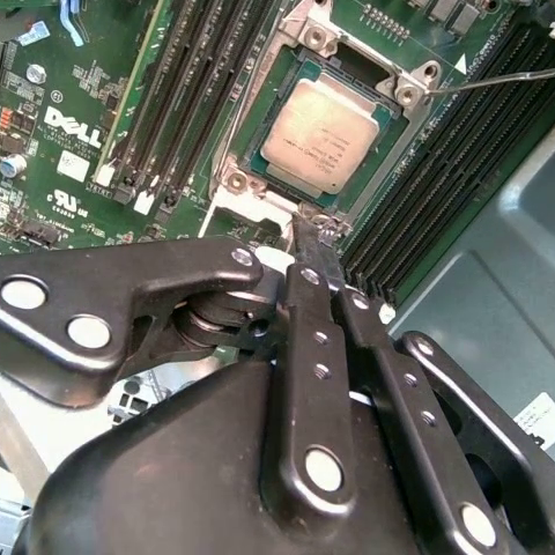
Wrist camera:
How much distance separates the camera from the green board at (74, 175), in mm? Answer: It's 219 mm away.
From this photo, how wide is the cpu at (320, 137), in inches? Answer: Looks like 1.7 in.
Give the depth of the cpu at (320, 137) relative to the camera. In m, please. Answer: Close to 0.201 m.
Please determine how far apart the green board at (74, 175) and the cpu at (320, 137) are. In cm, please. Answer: Estimated: 11.8 cm.
